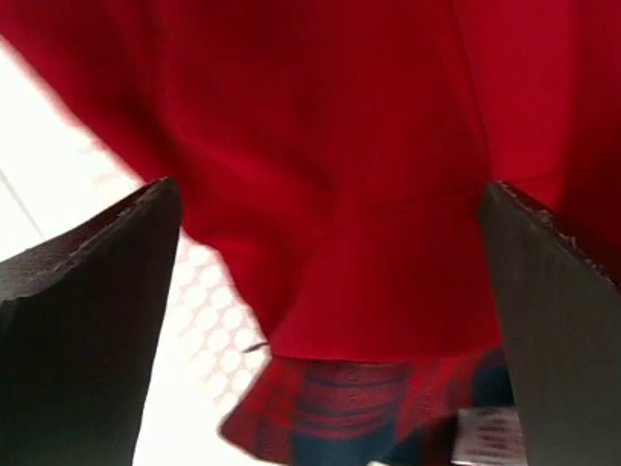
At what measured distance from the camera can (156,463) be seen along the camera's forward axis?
334 mm

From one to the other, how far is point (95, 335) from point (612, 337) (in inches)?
3.08

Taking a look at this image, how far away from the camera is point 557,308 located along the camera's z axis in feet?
0.333

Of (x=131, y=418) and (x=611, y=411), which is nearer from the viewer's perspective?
(x=611, y=411)

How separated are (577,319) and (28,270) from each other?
3.33 inches

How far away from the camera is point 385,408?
195mm

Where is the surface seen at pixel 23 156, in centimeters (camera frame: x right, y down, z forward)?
(-13.5, -3.6, 28.1)

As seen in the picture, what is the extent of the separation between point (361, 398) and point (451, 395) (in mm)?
50

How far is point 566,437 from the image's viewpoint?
10.0cm

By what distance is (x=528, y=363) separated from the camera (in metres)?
0.117

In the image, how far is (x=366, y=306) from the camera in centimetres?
18.6

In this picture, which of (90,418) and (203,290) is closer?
(90,418)

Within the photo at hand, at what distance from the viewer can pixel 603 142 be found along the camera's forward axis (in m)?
0.166

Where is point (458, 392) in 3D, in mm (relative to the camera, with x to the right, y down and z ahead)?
(56, 60, 227)

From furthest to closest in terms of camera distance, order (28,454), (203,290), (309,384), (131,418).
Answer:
(203,290)
(309,384)
(131,418)
(28,454)

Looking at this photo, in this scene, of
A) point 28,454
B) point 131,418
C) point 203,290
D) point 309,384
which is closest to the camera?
point 28,454

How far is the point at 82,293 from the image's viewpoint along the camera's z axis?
9.2 cm

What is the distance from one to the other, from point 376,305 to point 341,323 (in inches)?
0.50

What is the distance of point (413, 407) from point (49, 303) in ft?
0.487

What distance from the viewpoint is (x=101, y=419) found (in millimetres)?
103

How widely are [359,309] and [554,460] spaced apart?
0.087 meters

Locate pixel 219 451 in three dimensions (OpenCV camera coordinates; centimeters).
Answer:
(-4.9, 11.8, 33.2)

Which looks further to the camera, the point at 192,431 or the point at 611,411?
the point at 192,431
